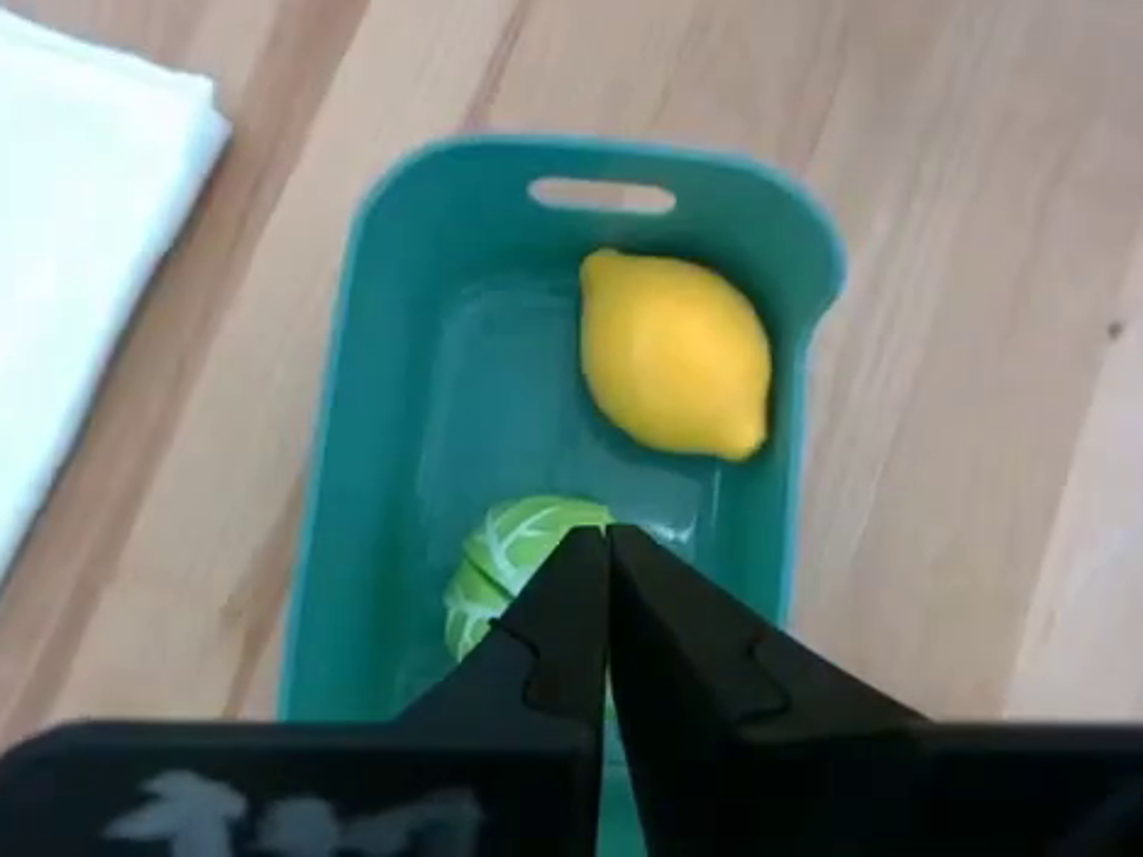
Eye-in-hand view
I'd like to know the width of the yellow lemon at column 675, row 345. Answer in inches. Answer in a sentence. The yellow lemon at column 675, row 345 measures 1.7 in across.
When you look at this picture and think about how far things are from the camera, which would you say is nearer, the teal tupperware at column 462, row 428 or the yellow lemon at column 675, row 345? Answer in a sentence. Between the teal tupperware at column 462, row 428 and the yellow lemon at column 675, row 345, the one closer to the camera is the yellow lemon.
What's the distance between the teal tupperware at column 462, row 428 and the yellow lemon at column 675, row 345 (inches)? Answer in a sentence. The yellow lemon at column 675, row 345 lies at a distance from the teal tupperware at column 462, row 428 of about 2.6 in.
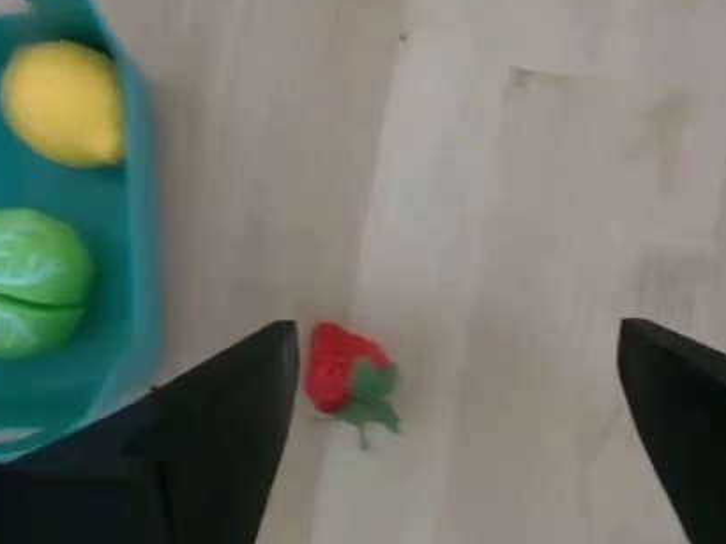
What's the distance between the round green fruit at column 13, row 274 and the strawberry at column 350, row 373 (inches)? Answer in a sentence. The strawberry at column 350, row 373 lies at a distance from the round green fruit at column 13, row 274 of about 4.6 in.
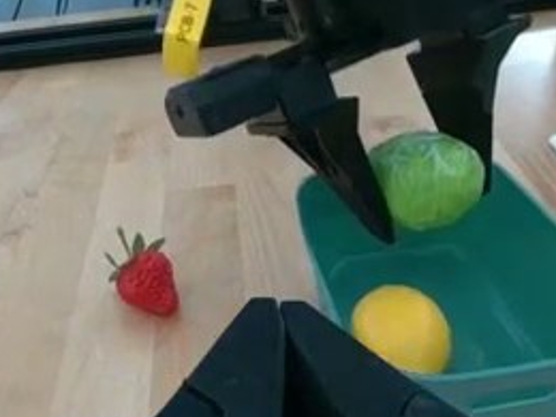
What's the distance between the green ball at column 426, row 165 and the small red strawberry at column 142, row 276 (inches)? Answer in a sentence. The small red strawberry at column 142, row 276 lies at a distance from the green ball at column 426, row 165 of about 6.2 in.
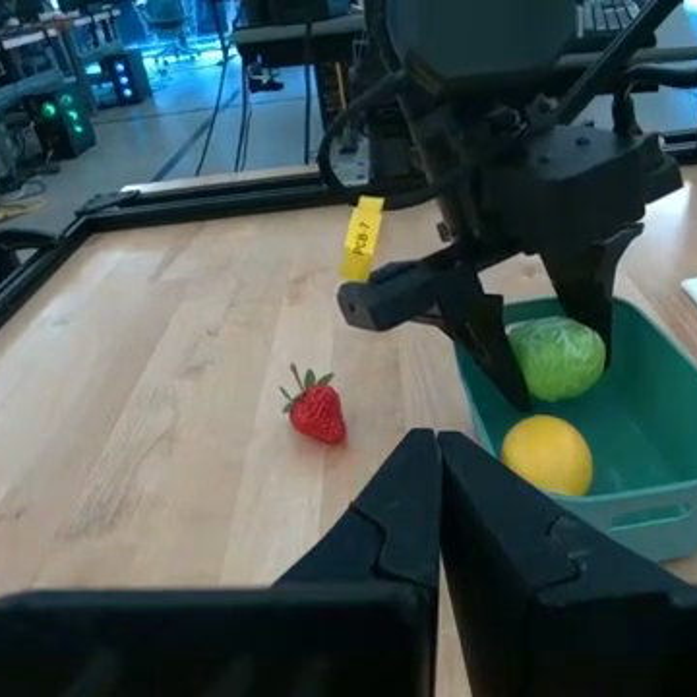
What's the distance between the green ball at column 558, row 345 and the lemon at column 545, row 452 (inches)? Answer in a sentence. The lemon at column 545, row 452 lies at a distance from the green ball at column 558, row 345 of about 2.2 in.
